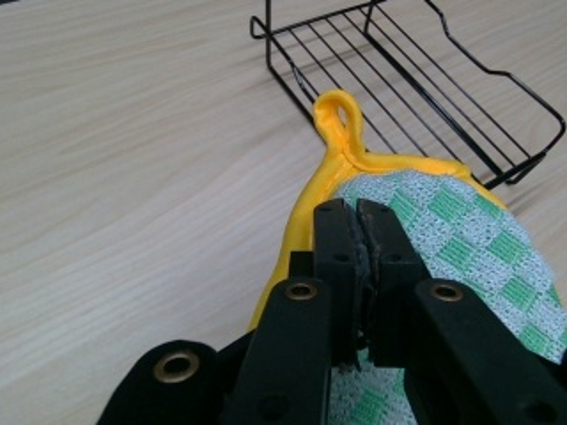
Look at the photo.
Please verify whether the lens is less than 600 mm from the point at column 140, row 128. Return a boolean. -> True
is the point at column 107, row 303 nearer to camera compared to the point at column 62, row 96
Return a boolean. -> True
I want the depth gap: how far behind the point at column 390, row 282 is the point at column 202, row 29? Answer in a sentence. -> The range offset of the point at column 202, row 29 beyond the point at column 390, row 282 is 271 mm.
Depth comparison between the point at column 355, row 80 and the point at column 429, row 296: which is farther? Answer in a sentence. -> Out of the point at column 355, row 80 and the point at column 429, row 296, the one further from the camera is the point at column 355, row 80.
